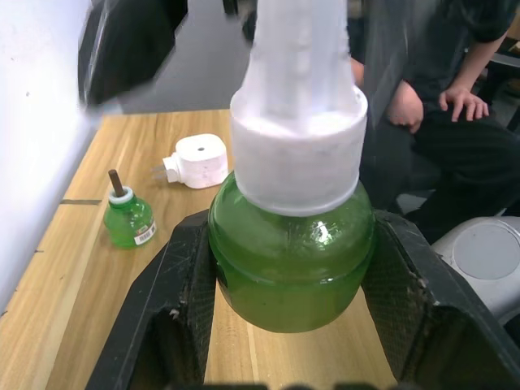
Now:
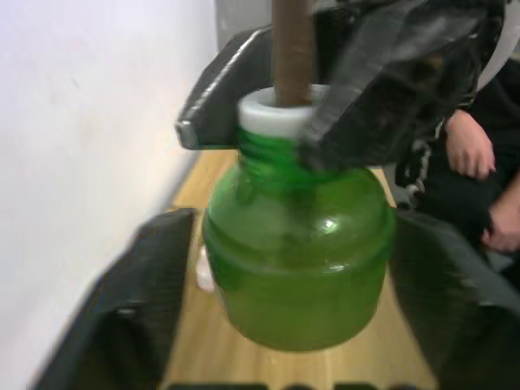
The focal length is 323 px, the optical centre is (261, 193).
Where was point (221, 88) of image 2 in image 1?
moved
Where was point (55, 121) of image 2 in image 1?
out of view
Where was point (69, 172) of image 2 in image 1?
out of view
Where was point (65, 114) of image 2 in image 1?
out of view
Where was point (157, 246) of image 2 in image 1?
on the gripper
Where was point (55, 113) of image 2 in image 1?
out of view
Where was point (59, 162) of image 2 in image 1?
out of view
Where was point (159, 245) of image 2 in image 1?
on the gripper
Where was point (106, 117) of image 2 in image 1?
out of view
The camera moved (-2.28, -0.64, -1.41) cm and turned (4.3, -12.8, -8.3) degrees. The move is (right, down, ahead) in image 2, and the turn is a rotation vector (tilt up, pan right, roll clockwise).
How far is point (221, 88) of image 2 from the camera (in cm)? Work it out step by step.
Match in image 1: it moved, so can't triangulate
Depth by eye: about 6.8 cm
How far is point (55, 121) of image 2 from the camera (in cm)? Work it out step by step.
Match in image 1: out of view, so can't triangulate
Depth by eye: about 23.7 cm
